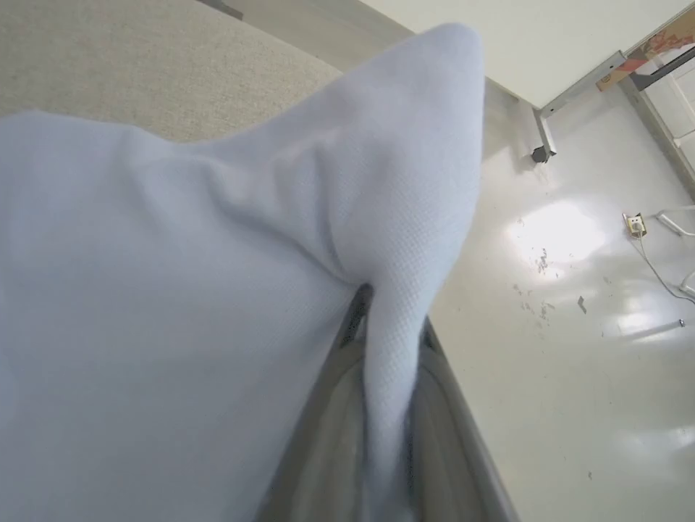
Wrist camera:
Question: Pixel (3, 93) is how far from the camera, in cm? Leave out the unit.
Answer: 18.9

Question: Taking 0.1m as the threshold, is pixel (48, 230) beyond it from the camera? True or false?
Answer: true

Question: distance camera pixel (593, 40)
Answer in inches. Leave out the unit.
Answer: 38.6

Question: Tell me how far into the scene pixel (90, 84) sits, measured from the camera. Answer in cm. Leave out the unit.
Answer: 21.6

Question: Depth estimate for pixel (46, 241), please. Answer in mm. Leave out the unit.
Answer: 150

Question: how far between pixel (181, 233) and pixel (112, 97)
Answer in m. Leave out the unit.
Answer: 0.133

